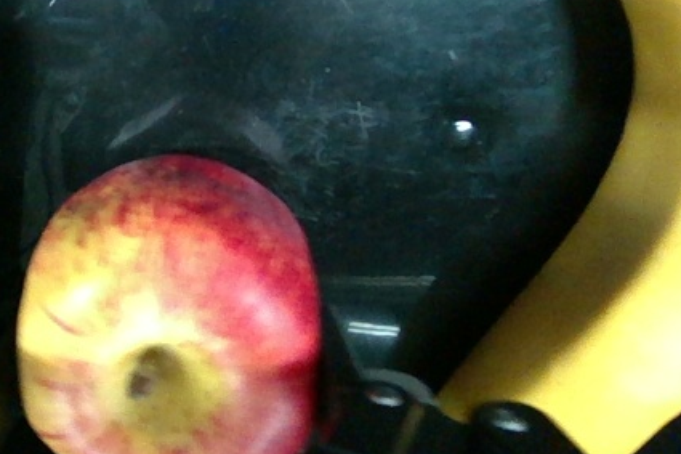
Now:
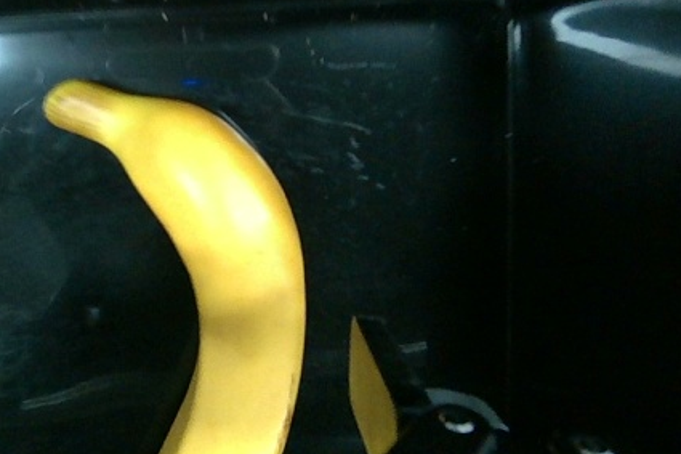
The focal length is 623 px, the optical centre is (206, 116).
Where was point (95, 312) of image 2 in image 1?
[463, 127]
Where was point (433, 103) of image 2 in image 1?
out of view
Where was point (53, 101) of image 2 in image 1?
out of view
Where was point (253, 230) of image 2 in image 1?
out of view
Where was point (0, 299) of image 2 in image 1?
[338, 91]
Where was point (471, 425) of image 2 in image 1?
on the gripper
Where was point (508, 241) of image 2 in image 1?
out of view
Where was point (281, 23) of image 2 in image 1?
out of view
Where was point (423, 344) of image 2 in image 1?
out of view
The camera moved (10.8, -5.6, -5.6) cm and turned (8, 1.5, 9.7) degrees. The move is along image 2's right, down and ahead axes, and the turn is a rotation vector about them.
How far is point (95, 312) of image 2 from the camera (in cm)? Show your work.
In image 1: (463, 127)
Lens distortion: small
Corrected for the turn = (463, 127) rotated by (-8, -1.5, -9.7) degrees = (452, 172)
Parallax in x = 452 - 95 = 357 px
Pixels from centre = 452 - 206 = 246 px
Depth = (focal length * move right - pixels from centre * move ahead) / parallax = (623 * 10.8 - 246 * (-5.6)) / 357 = (6728.4 - (-1377.6)) / 357 = 8106 / 357 = 22.7 cm
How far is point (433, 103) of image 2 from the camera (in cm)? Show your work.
In image 1: out of view, so can't triangulate
Estimated depth: about 22.0 cm
